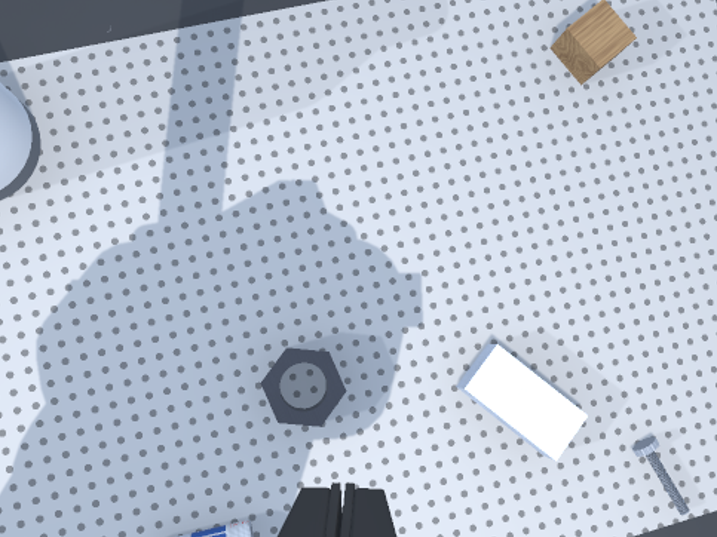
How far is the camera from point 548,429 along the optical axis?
41.2 centimetres

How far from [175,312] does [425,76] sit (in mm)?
193

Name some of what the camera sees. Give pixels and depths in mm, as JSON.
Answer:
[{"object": "bolt", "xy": [659, 470], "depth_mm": 427}, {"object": "nut", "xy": [313, 411], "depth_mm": 403}, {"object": "cube", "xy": [593, 42], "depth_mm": 428}, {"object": "block", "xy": [521, 401], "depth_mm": 412}]

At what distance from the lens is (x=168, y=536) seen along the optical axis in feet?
1.348

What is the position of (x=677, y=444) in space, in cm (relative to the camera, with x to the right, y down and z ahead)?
(18.1, 10.0, 43.9)

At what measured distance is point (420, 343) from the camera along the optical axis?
0.432 meters

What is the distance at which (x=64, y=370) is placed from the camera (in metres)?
0.415

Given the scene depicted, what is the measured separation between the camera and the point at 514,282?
1.444 ft

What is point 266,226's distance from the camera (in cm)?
43.1

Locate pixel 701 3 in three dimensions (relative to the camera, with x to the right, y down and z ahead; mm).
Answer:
(210, -162, 468)

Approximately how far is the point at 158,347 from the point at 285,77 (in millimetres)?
165

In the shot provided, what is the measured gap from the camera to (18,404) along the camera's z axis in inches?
16.19

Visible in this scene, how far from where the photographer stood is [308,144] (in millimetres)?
438
